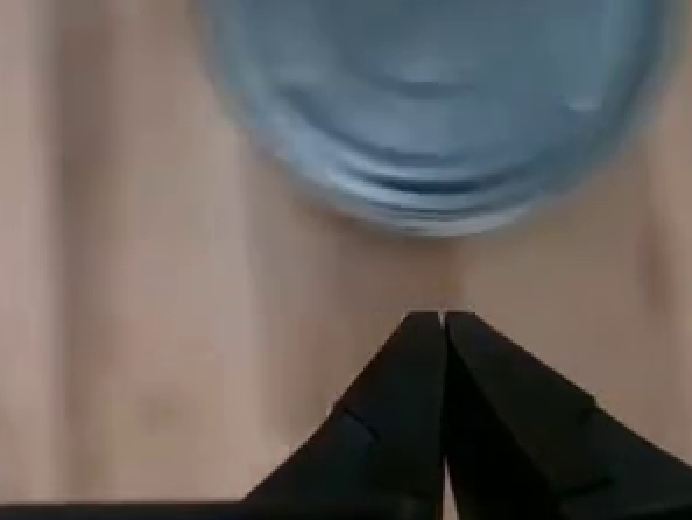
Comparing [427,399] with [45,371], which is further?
[45,371]

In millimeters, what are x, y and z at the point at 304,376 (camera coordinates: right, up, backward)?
(-8, -24, -158)

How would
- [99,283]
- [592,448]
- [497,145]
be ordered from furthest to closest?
1. [99,283]
2. [497,145]
3. [592,448]

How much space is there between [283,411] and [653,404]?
0.248 ft

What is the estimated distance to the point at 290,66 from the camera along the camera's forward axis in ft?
0.482

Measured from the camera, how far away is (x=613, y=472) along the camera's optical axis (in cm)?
6.2

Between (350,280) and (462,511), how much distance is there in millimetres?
74

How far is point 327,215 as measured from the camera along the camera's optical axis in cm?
16.1

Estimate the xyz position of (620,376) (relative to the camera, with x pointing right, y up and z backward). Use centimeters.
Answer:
(5.6, -2.4, -15.4)

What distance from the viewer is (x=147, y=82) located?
167mm

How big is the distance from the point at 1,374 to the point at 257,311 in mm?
55

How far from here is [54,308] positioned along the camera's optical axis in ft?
0.532

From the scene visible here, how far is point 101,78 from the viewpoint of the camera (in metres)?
0.167

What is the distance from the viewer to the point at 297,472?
0.210ft

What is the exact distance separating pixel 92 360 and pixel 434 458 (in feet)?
0.368

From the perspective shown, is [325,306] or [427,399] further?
[325,306]

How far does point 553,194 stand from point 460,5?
43 mm

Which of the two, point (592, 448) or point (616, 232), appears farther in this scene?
point (616, 232)

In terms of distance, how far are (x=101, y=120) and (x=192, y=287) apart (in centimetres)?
4.3

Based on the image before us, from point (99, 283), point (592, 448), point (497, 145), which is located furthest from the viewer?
point (99, 283)

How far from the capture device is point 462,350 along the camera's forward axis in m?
0.089

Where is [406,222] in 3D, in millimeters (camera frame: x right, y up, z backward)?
(13, 8, -156)

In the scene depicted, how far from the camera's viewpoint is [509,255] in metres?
0.158
